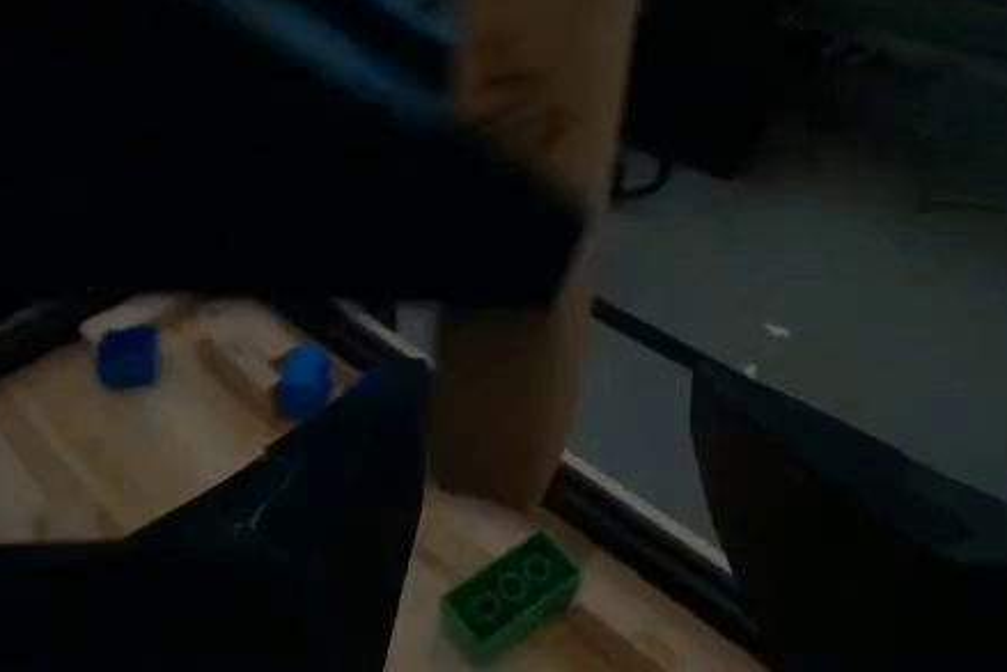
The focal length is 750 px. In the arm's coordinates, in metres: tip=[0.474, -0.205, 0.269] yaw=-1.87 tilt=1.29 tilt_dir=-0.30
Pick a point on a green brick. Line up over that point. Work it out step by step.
Green brick: pixel (514, 595)
Spot straight below the gripper: (571, 390)
Error right in the picture ≈ 0.000 m
Error up in the picture ≈ 0.117 m, after correcting for the viewing angle (in raw pixels, the point is below the landing spot)
Picture right, in the arm's axes = (cos(yaw), sin(yaw)) = (cos(-1.87), sin(-1.87)) = (-0.295, -0.956)
Picture up, in the arm's axes = (-sin(yaw), cos(yaw)) = (0.956, -0.295)
Move = error right · picture right + error up · picture up = 0.000 · (-0.295, -0.956) + 0.117 · (0.956, -0.295) = (0.112, -0.035) m
Goal = tip + move = (0.474, -0.205) + (0.112, -0.035) = (0.586, -0.240) m
Distance to move = √(0.112² + (-0.035)²) = 0.117 m
Lined up before the move (within 0.02 m)? 0.117 ≥ 0.02, so no
